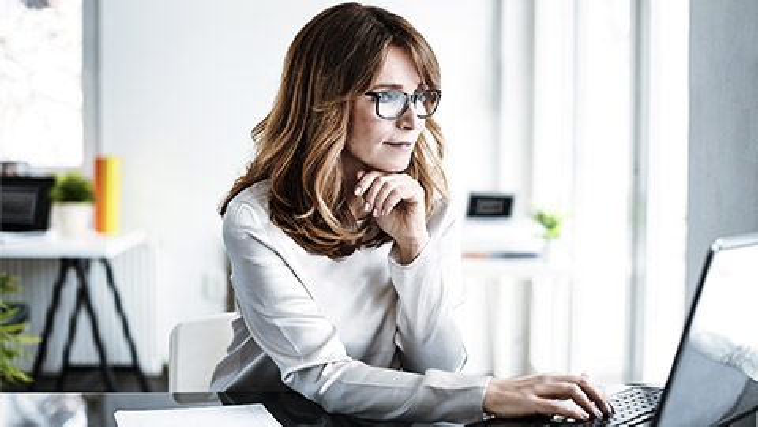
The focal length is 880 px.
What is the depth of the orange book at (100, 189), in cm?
389.8
